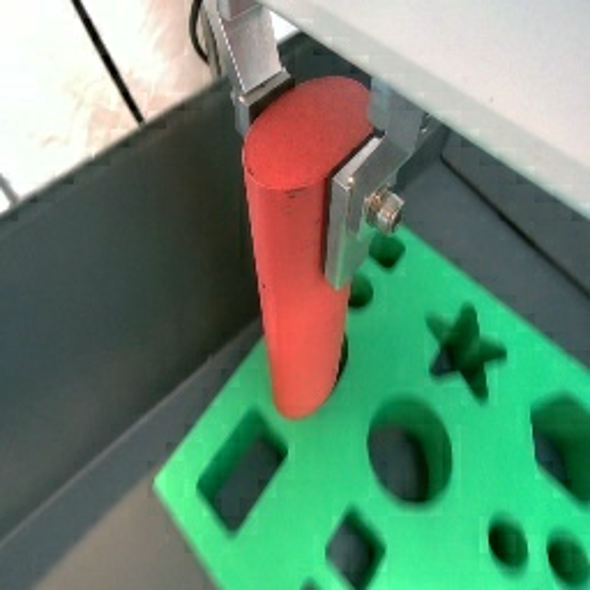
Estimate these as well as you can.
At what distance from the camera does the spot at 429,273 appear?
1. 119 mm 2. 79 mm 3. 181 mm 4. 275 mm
4. 275 mm
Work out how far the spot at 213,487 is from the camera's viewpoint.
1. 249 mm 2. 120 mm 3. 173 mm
1. 249 mm
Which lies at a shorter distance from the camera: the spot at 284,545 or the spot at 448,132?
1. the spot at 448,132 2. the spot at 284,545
2. the spot at 284,545
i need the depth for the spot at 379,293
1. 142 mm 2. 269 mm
2. 269 mm
